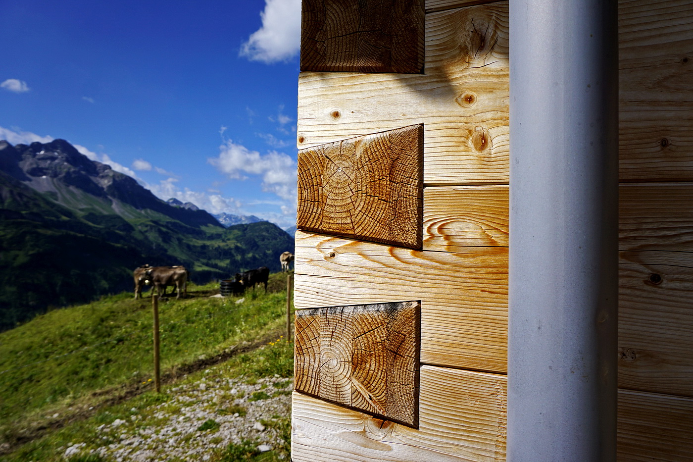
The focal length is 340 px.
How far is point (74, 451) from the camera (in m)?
4.703
